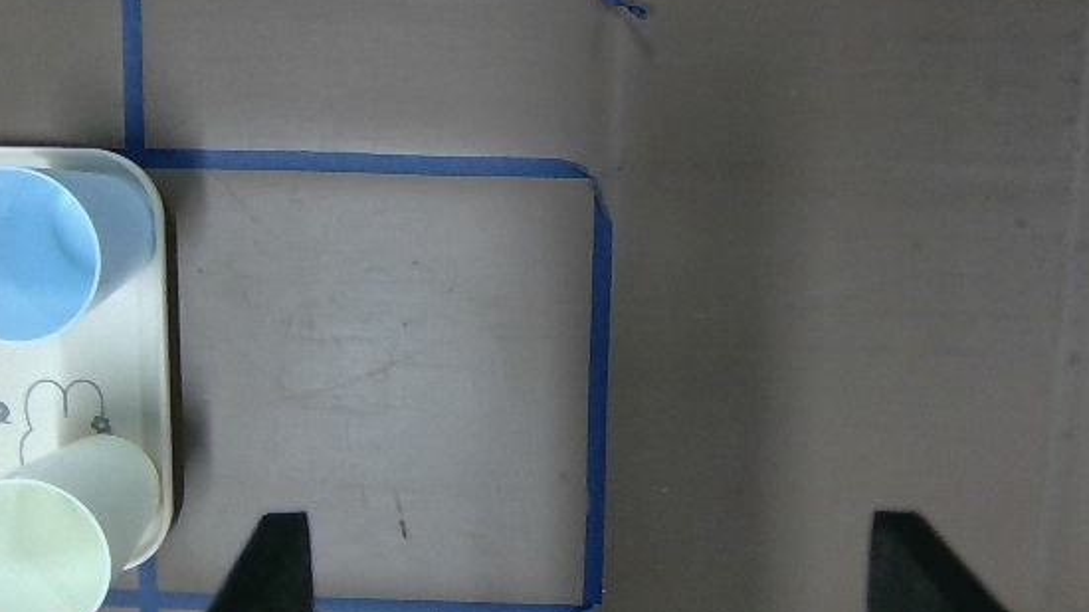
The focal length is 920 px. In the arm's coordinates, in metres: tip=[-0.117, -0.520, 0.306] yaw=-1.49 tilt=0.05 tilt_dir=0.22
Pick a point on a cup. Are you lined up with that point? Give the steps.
Cup: pixel (36, 543)
Where the gripper would land: (561, 270)
Error right in the picture ≈ -0.272 m
Error up in the picture ≈ -0.133 m
Picture right, in the arm's axes = (cos(yaw), sin(yaw)) = (cos(-1.49), sin(-1.49)) = (0.081, -0.997)
Picture up, in the arm's axes = (-sin(yaw), cos(yaw)) = (0.997, 0.081)
Move = error right · picture right + error up · picture up = -0.272 · (0.081, -0.997) + (-0.133) · (0.997, 0.081) = (-0.155, 0.260) m
New position = tip + move = (-0.117, -0.520) + (-0.155, 0.260) = (-0.272, -0.260) m
Distance to move = √((-0.155)² + 0.260²) = 0.303 m
Lined up (within 0.02 m)? 0.303 ≥ 0.02, so no
